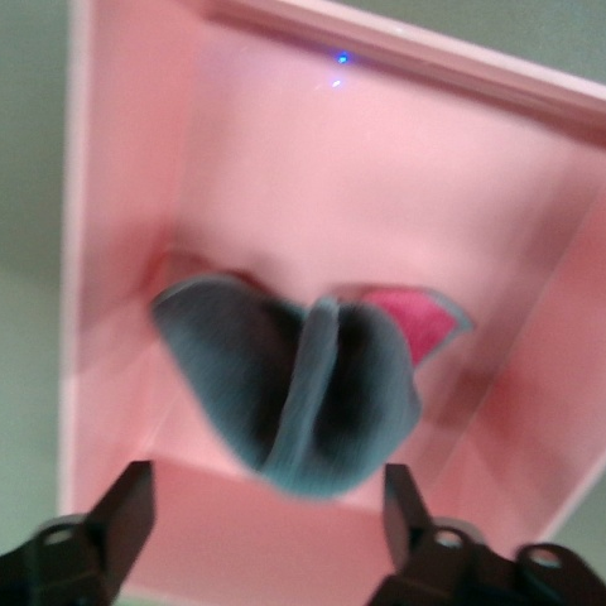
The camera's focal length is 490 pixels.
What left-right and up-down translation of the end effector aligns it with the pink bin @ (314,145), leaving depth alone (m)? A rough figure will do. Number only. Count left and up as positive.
[-0.02, 0.13]
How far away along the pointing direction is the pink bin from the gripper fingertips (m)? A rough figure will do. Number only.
0.11
